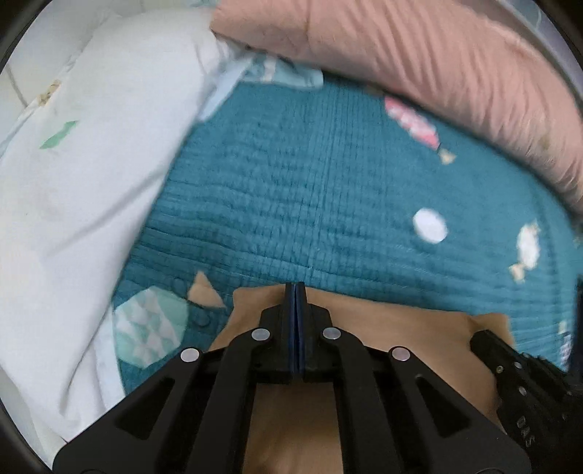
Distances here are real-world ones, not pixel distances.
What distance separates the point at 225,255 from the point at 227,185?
6.7 centimetres

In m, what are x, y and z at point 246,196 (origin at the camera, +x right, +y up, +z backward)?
(-0.040, 0.035, -0.195)

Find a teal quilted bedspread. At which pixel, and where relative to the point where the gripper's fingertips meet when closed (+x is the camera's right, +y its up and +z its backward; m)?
(310, 182), offset (0.017, 0.085, -0.073)

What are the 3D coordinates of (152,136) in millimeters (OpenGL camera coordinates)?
(-136, 97, -172)

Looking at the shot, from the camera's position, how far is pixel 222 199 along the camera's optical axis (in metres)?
0.19

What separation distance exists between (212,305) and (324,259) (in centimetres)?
9.5

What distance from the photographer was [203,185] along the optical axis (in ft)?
0.65

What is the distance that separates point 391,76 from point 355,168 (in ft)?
0.51

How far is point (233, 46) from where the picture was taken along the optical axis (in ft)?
0.74

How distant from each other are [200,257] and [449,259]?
0.23m

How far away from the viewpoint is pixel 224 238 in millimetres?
179

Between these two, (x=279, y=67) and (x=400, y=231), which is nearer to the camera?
(x=400, y=231)

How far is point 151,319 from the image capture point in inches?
5.78

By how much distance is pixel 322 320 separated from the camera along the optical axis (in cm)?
8.8

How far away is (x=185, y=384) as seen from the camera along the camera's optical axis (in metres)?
0.05

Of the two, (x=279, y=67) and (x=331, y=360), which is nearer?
(x=331, y=360)

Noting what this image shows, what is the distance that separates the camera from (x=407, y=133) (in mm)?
243

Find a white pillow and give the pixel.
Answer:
(91, 164)

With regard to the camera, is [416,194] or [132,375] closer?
[132,375]

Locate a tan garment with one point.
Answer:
(400, 328)
